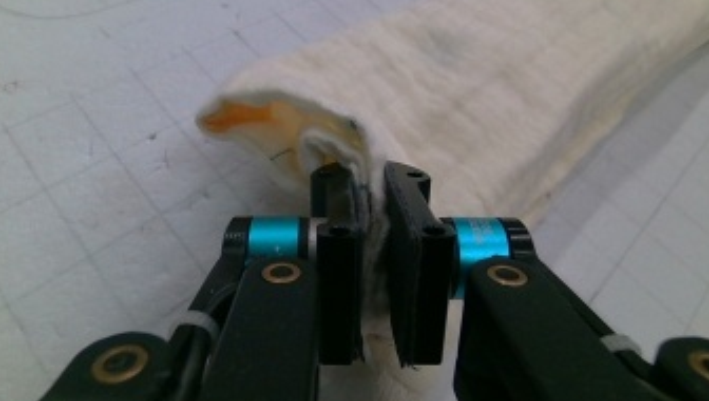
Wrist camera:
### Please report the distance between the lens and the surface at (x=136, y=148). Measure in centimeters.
12.6cm

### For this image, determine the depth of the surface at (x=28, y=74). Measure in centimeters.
12.9cm

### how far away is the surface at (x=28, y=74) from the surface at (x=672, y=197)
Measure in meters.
0.218m

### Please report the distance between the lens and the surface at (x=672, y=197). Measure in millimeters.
169mm

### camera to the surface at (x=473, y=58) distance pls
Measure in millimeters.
136mm

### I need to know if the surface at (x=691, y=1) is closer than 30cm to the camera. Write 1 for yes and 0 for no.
1

